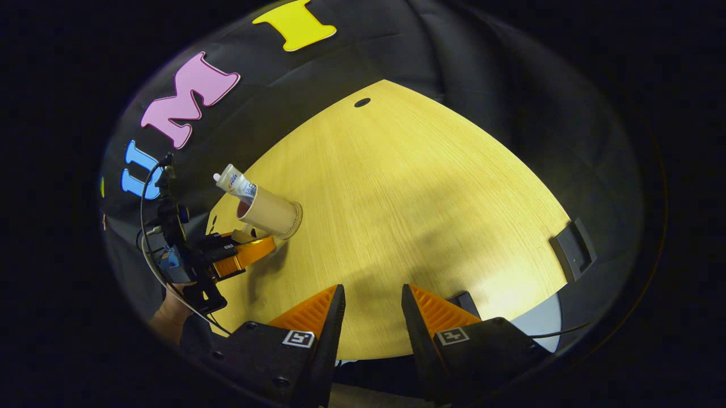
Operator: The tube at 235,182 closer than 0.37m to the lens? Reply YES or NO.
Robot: YES
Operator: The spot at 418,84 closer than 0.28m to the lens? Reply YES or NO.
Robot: NO
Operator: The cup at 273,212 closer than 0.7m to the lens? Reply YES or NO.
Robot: YES
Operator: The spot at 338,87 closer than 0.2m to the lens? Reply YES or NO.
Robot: NO
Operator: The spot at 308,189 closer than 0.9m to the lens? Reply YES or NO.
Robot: YES
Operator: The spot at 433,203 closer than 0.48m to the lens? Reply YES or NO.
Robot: YES
